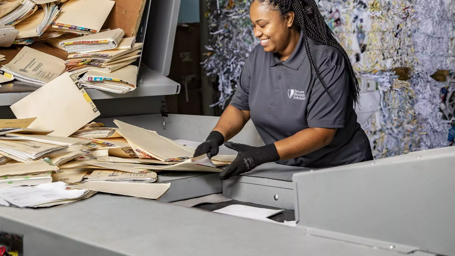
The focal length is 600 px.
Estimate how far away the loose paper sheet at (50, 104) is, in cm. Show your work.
Endpoints: (29, 128), (85, 91)
Actual size ≈ 28.5 cm
Size in pixels = sqrt((85 - 29)^2 + (128 - 91)^2) = 67 px
Depth = focal length * actual size / size in pixels = 600 * 28.5 / 67 = 255.2 cm
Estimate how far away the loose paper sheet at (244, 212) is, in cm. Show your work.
Endpoints: (213, 211), (282, 210)
Actual size ≈ 21.4 cm
Size in pixels = sqrt((282 - 213)^2 + (211 - 210)^2) = 69 px
Depth = focal length * actual size / size in pixels = 600 * 21.4 / 69 = 186.1 cm
